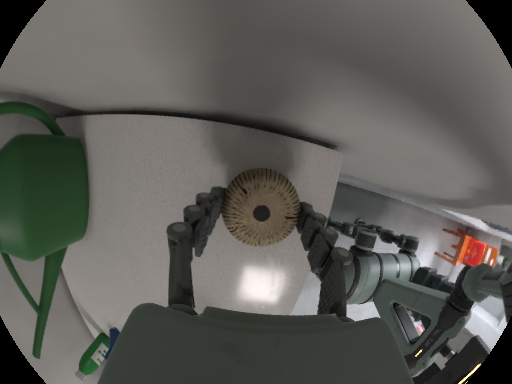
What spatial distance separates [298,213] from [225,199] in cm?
6.5

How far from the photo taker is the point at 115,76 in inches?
3.46

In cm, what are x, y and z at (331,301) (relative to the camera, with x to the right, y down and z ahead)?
(3.4, 4.9, 6.1)

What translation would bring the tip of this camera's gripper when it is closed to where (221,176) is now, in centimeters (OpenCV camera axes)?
(-4.7, -3.8, 6.0)

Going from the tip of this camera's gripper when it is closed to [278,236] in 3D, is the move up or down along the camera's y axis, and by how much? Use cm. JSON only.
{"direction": "down", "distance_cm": 2.0}

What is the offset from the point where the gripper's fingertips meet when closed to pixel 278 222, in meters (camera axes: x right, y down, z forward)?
(0.014, 0.007, -0.006)

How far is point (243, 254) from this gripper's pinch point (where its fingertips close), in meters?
0.10

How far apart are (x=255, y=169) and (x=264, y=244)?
6.7 cm

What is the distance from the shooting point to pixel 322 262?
0.10 meters

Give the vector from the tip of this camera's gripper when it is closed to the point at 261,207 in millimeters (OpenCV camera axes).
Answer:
(0, -6, -6)

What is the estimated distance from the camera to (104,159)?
0.20 metres

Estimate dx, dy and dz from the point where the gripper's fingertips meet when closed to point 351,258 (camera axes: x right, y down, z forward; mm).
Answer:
(53, 22, -61)

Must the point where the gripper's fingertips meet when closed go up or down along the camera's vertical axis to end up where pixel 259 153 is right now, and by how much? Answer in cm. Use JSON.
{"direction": "up", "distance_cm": 6.5}

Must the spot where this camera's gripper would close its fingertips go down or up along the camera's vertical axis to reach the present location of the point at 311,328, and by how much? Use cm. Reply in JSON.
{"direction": "down", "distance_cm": 2.0}

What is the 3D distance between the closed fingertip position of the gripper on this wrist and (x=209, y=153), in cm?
10.7

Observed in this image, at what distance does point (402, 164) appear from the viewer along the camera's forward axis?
7.08 inches

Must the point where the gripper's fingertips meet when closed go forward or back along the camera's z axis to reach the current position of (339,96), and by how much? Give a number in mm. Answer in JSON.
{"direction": "back", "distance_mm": 58}

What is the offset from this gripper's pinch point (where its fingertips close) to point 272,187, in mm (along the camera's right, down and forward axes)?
(9, -22, -9)

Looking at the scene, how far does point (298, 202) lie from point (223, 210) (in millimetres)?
66

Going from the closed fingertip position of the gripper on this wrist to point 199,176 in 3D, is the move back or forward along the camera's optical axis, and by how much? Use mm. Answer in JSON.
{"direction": "forward", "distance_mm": 59}
